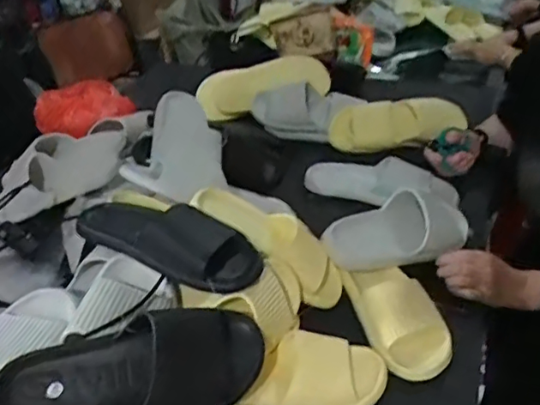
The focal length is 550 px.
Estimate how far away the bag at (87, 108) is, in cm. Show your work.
Edges: (34, 108), (136, 110)
True size across the line of sight ≈ 24.1 cm
Apparent size = √((136 − 34)² + (110 − 108)²) = 102 px
Distance from the camera = focal length × true size / apparent size = 550 × 24.1 / 102 = 130.0 cm
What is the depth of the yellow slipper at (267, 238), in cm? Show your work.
Edges: (202, 189), (336, 304)
True size across the line of sight ≈ 26.1 cm
Apparent size = √((336 − 202)² + (304 − 189)²) = 177 px
Distance from the camera = focal length × true size / apparent size = 550 × 26.1 / 177 = 81.1 cm
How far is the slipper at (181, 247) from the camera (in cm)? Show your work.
Edges: (96, 204), (259, 277)
True size across the line of sight ≈ 23.7 cm
Apparent size = √((259 − 96)² + (277 − 204)²) = 179 px
Distance from the camera = focal length × true size / apparent size = 550 × 23.7 / 179 = 72.8 cm
